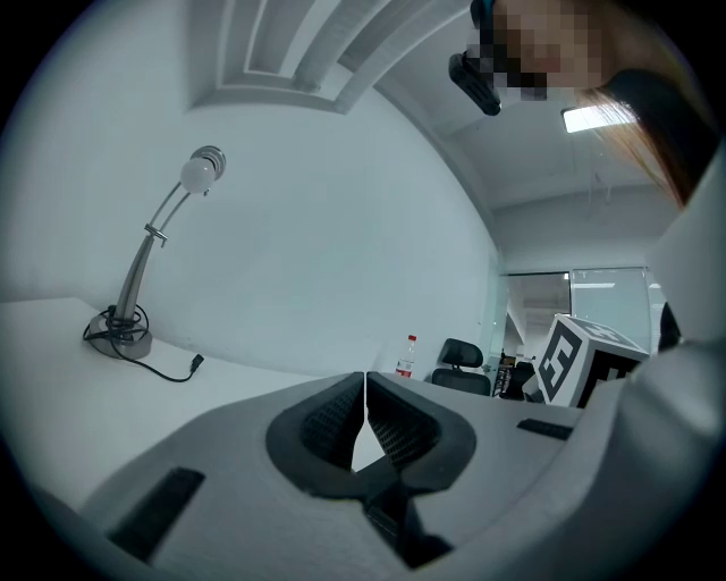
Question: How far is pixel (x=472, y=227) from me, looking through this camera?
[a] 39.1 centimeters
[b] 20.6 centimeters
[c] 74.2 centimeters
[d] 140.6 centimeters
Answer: [d] 140.6 centimeters

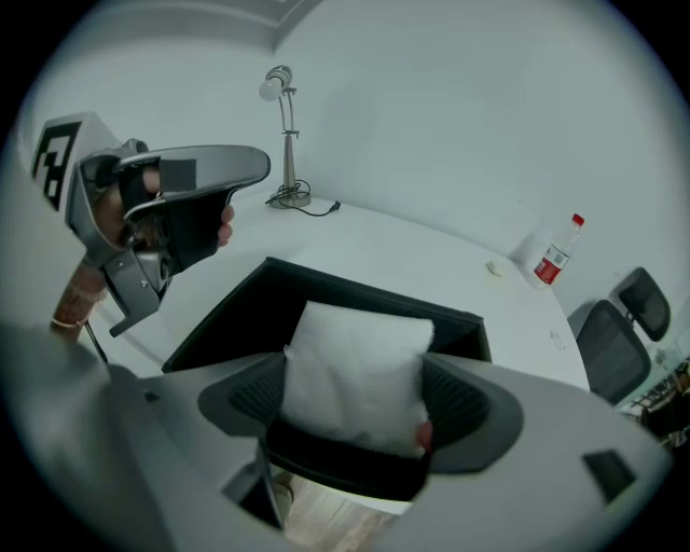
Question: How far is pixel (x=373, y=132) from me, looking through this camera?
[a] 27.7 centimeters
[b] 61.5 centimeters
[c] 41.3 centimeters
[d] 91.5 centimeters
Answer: [c] 41.3 centimeters

